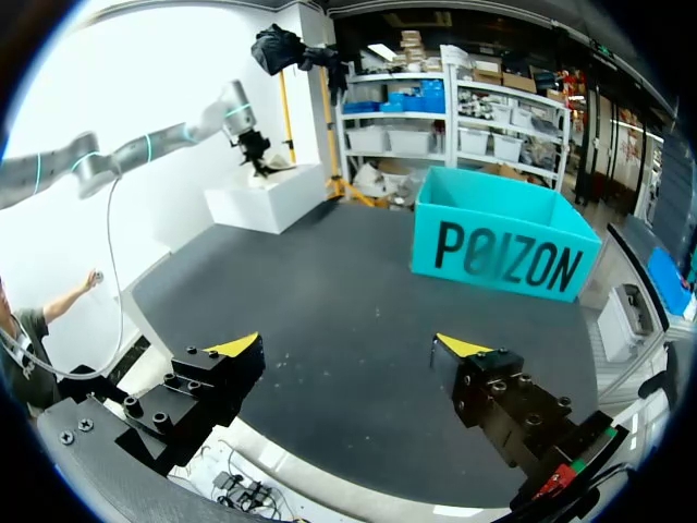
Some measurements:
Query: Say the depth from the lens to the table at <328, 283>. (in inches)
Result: Approximately 18.4 inches
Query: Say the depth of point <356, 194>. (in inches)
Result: Approximately 91.5 inches
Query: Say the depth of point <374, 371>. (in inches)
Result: Approximately 11.9 inches
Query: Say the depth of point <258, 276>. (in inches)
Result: Approximately 19.9 inches
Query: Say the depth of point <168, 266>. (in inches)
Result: Approximately 23.2 inches
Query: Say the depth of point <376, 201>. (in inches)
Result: Approximately 96.6 inches
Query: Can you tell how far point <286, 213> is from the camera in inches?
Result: Approximately 26.0 inches
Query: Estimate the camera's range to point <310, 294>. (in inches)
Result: Approximately 17.5 inches
